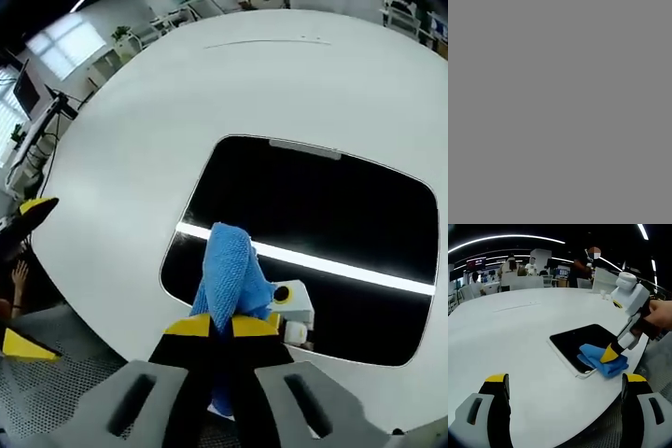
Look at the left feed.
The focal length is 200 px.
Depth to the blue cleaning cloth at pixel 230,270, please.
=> 10 cm from the camera.
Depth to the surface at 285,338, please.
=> 11 cm from the camera.
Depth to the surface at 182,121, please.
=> 23 cm from the camera.
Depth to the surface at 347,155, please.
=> 14 cm from the camera.
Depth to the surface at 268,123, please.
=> 19 cm from the camera.
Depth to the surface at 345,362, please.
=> 9 cm from the camera.
